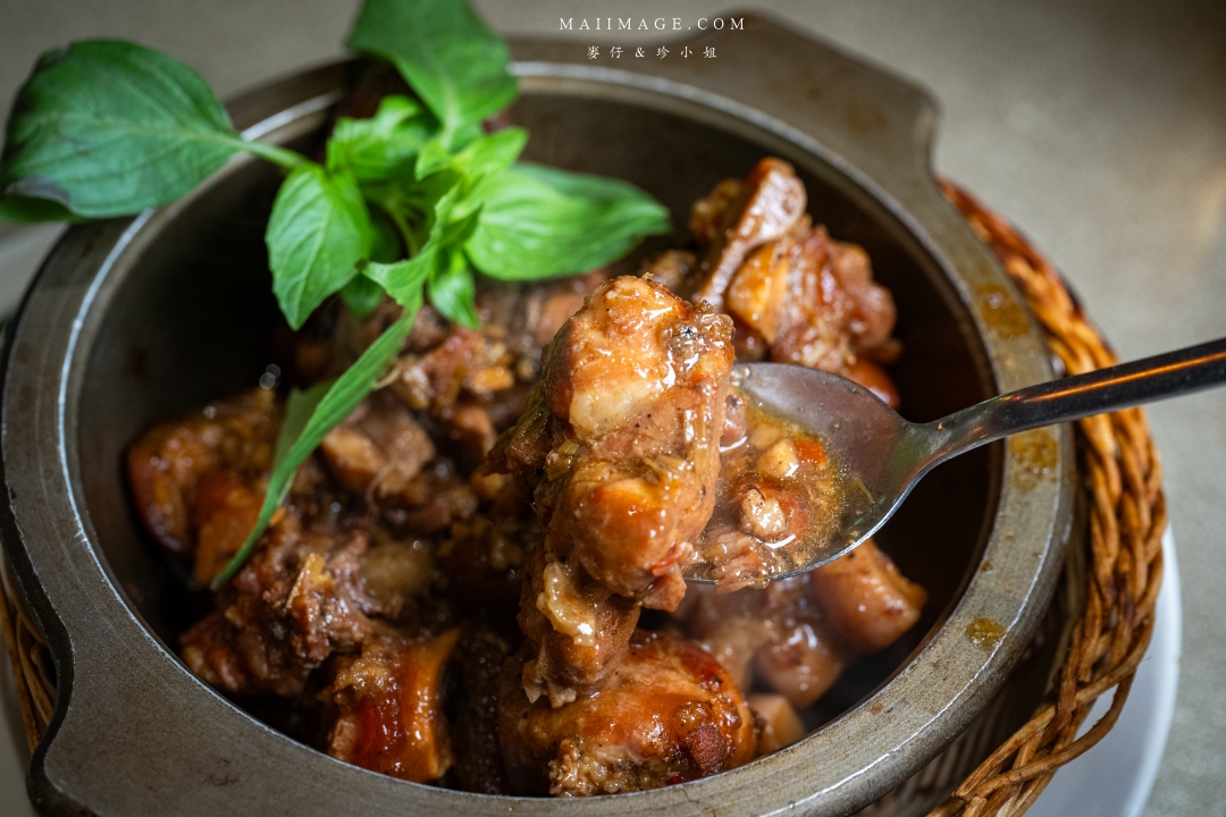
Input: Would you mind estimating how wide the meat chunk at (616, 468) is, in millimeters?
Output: Somewhere near 37 mm.
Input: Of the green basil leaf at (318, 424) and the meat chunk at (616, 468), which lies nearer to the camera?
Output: It looks like the meat chunk is nearer.
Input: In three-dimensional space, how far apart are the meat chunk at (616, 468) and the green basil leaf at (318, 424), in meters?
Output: Straight line: 0.079 m.
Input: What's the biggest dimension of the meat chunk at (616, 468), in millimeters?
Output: Estimated 73 mm.
